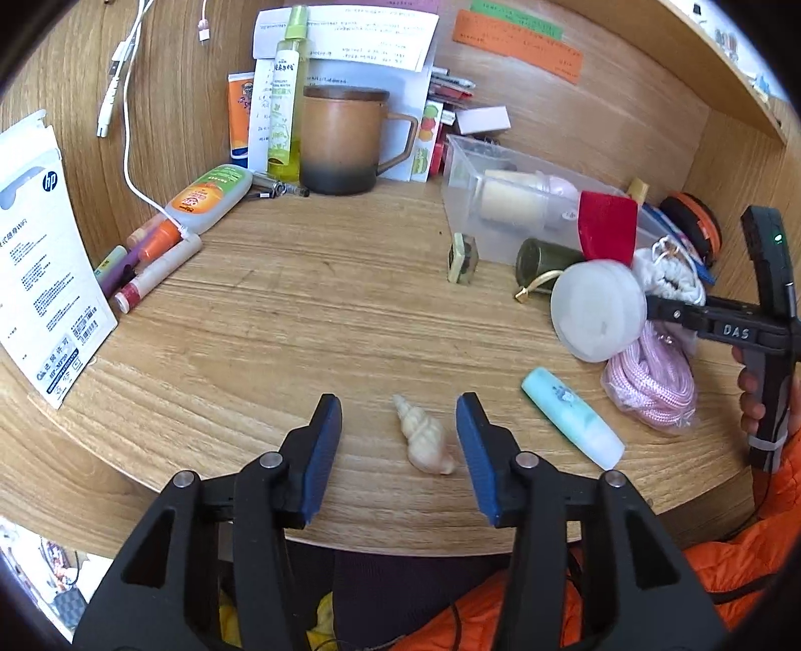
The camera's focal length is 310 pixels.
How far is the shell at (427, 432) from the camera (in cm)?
13.2
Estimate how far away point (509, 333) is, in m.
0.19
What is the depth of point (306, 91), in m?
0.22
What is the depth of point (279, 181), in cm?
28.2
